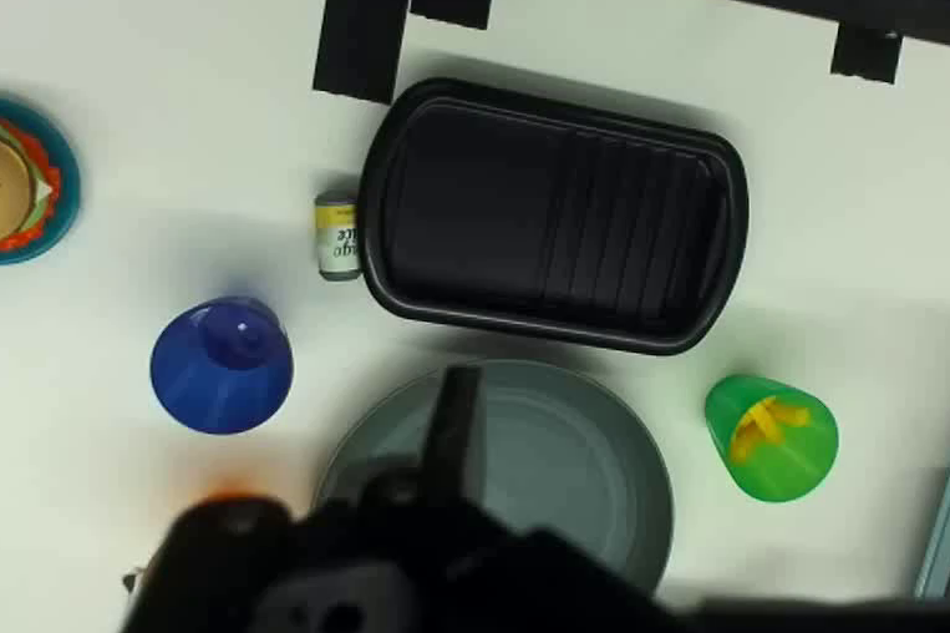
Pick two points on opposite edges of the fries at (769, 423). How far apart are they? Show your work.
Actual size ~ 5.5 cm
Opposite edges: (730, 443), (804, 406)
Size in the image = sqrt((804 - 730)**2 + (443 - 406)**2) = 83 px
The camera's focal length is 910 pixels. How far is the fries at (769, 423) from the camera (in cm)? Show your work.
Depth = focal length * actual size / size in the image = 910 * 5.5 / 83 = 60.3 cm
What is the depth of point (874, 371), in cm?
68.8
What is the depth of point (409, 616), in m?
0.115
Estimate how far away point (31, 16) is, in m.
0.544
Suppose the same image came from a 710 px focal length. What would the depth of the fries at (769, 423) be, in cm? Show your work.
Depth = focal length * actual size / size in the image = 710 * 5.5 / 83 = 47.0 cm
